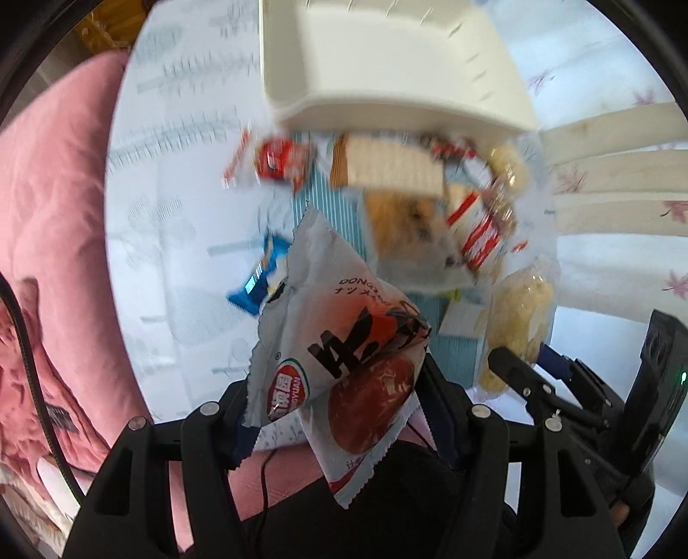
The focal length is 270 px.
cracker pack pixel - (391, 167)
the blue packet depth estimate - 0.235 meters
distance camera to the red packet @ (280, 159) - 0.211 meters
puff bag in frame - yes
